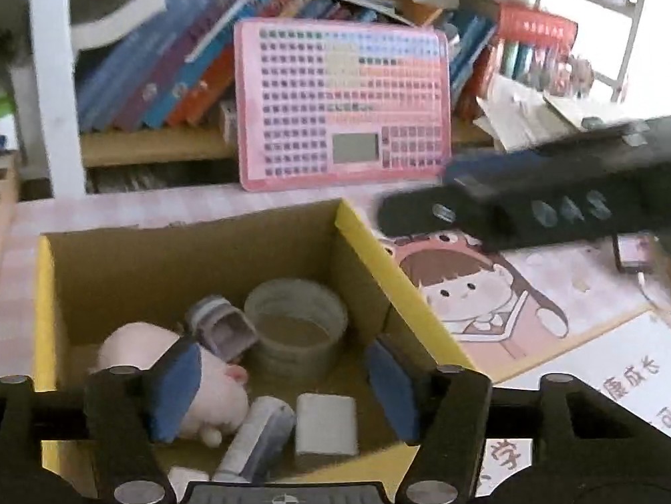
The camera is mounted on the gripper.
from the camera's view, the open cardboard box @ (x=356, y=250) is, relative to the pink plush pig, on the right.
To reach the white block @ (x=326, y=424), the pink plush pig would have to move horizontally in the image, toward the right.
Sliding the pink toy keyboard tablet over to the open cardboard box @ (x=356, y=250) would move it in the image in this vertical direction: down.
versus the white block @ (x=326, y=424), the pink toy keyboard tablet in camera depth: farther
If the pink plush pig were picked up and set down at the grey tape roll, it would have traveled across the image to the right.
